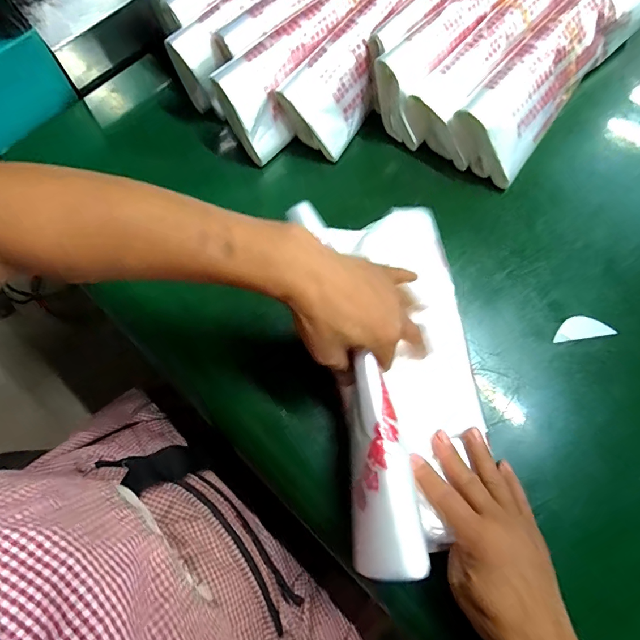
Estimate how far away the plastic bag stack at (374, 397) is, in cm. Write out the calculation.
Edge pixels: (308, 200), (381, 580)
Physical size: about 32.5 cm
Size in the image = sqrt((381 - 308)^2 + (580 - 200)^2) = 387 px
Focal length: about 420 px
Depth = focal length * physical size / size in the image = 420 * 32.5 / 387 = 35.3 cm
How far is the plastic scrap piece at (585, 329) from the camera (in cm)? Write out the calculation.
Edge pixels: (552, 340), (616, 331)
Physical size: about 6.2 cm
Size in the image = sqrt((616 - 552)^2 + (340 - 331)^2) = 65 px
Depth = focal length * physical size / size in the image = 420 * 6.2 / 65 = 40.1 cm
